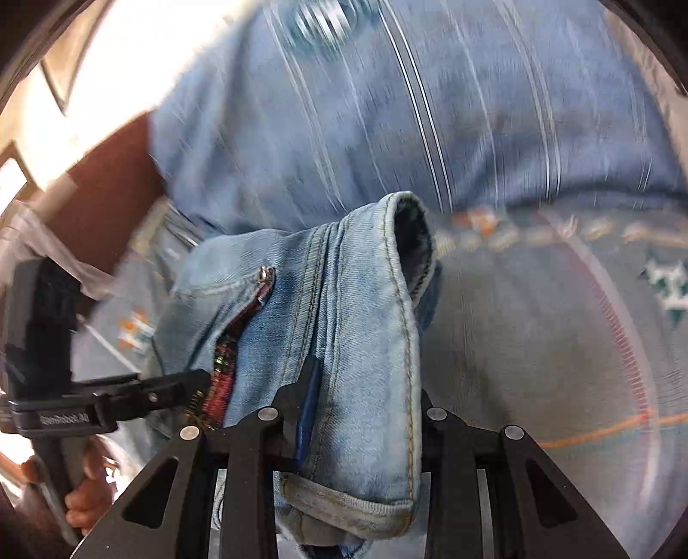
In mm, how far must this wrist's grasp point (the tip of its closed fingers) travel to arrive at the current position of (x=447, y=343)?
91

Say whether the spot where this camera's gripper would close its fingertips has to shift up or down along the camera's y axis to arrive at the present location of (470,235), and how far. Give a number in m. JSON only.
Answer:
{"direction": "up", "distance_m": 0.095}

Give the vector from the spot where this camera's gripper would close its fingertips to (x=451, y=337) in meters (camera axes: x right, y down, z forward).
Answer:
(0.076, -0.002, 0.056)

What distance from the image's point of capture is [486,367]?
0.159m

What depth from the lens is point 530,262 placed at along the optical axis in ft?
0.629

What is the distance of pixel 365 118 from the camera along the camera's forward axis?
11.16 inches

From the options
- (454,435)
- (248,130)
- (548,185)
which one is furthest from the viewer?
(248,130)

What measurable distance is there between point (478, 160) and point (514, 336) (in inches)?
8.56

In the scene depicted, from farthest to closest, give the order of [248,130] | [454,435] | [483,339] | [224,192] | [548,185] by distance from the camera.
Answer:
[224,192], [248,130], [548,185], [483,339], [454,435]

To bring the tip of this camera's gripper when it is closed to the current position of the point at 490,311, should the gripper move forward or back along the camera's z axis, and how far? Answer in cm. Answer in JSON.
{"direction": "forward", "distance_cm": 5.4}

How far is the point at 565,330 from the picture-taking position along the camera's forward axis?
0.467 ft

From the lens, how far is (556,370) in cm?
13.0

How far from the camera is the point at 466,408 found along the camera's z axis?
14.8cm

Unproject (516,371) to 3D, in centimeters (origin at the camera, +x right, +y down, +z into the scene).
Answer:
(11.3, 5.4, 14.6)

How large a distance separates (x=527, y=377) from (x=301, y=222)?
37.8 cm

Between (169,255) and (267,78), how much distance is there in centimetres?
38.9

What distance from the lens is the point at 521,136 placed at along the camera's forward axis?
21.7 cm

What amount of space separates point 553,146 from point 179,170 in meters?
0.650

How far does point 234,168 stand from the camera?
38.9 cm

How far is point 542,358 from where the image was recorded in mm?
141

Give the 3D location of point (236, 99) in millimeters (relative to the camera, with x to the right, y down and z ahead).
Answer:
(-179, -308, 311)

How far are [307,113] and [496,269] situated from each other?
312mm

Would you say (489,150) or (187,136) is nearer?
(489,150)

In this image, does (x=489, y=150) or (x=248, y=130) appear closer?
(x=489, y=150)

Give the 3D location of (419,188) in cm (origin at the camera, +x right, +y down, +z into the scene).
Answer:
(9.2, -13.6, 31.6)

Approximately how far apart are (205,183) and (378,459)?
0.519 meters

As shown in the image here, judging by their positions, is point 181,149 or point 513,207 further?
point 181,149
